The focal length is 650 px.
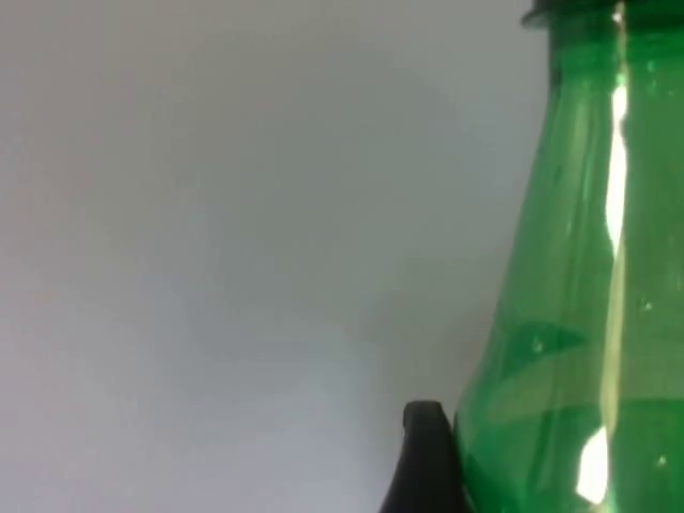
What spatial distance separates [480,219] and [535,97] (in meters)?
0.029

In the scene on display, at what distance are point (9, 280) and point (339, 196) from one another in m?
0.072

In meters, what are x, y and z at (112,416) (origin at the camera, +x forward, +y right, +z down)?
(0.147, -0.052, 0.033)

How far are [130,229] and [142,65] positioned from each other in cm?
3.3

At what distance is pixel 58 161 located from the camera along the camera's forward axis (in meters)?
0.135

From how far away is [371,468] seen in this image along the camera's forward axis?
0.515ft

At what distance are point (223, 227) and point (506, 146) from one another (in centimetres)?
6.5

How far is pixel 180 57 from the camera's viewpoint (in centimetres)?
13.4

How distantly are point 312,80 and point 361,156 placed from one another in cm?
1.9

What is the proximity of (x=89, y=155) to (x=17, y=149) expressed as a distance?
0.014m

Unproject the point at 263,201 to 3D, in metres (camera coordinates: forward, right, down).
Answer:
(0.142, -0.018, -0.014)

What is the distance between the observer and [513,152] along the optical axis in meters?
0.147

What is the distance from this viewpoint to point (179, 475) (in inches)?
5.95

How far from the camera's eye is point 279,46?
0.445ft

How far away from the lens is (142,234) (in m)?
0.140

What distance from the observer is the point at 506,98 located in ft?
0.472

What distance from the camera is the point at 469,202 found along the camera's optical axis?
0.148 metres

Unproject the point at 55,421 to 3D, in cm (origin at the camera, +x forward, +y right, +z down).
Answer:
(14.5, -6.4, 3.4)
